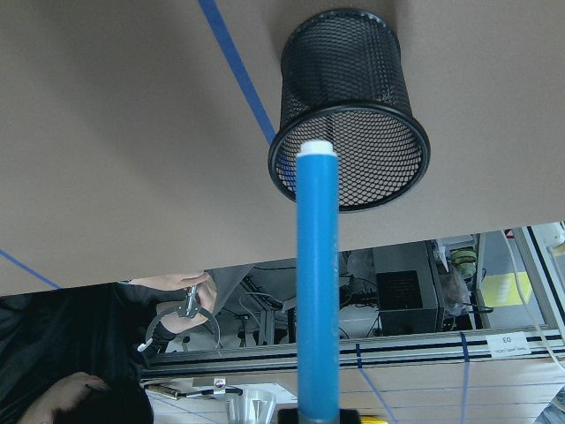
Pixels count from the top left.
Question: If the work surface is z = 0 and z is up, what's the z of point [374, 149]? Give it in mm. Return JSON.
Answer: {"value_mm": 58}

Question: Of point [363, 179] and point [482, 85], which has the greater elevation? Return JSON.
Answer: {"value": "point [363, 179]"}

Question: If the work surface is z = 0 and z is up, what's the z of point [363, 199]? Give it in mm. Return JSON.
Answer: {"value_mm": 90}

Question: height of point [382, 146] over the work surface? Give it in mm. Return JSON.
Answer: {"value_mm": 62}

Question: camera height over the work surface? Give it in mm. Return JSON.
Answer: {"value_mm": 252}

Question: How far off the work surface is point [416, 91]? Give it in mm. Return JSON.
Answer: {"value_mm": 0}

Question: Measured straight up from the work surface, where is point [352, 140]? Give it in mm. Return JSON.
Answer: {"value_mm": 45}

